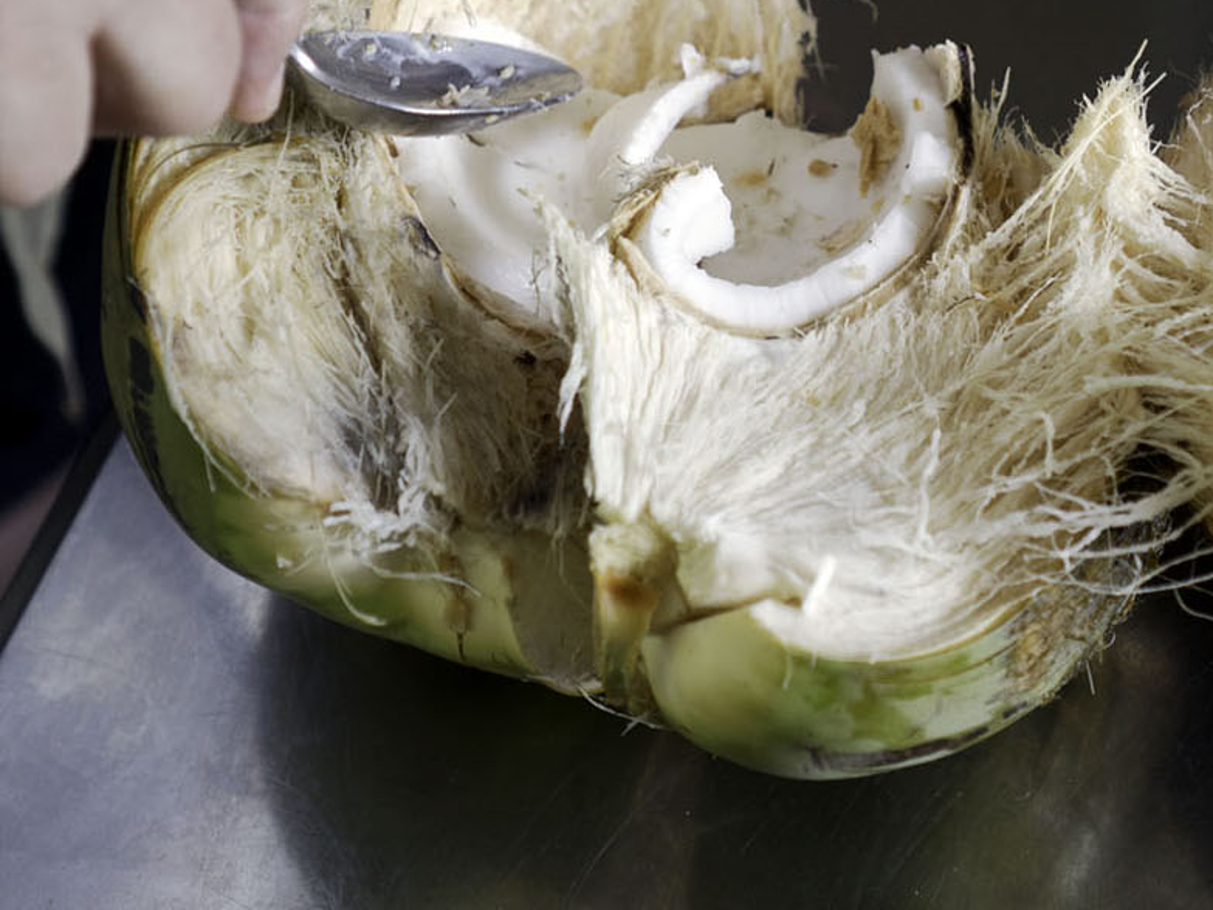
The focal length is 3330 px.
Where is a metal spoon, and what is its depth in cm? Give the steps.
Pixel: (425, 81)
Opposite edges: (292, 73), (581, 87)
Apparent size = √((581 - 292)² + (87 - 73)²) = 289 px
Actual size ≈ 5.3 cm
Distance = focal length × actual size / apparent size = 3330 × 5.3 / 289 = 61.1 cm
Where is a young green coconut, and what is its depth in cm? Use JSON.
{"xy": [649, 295], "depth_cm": 59.7}
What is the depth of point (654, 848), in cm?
63.0
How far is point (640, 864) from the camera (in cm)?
62.8
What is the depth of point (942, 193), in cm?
61.9
